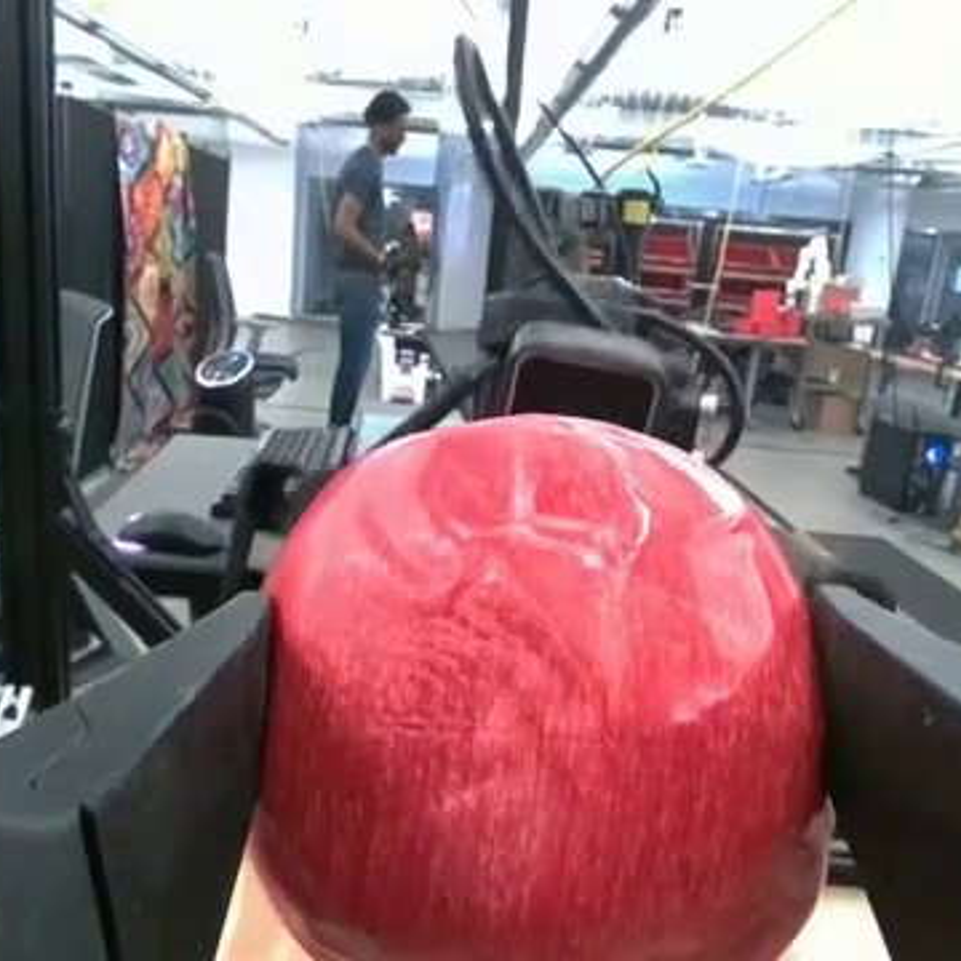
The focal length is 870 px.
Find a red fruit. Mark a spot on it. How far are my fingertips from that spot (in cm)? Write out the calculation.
Where the fingertips would meet: pixel (525, 635), depth ≈ 10.9 cm
Red fruit: pixel (545, 802), depth ≈ 8.7 cm
Forward = object depth - fingertip depth = 8.7 - 10.9 = -2.2 cm
Right of the fingertips ≈ 0.0 cm
Down from the fingertips ≈ 1.3 cm
Straight-line distance = √(forward² + right² + down²) = √((-2.2)² + 0.0² + 1.3²) = 2.6 cm
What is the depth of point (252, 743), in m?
0.097
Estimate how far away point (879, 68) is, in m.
4.879
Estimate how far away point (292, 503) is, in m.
0.262
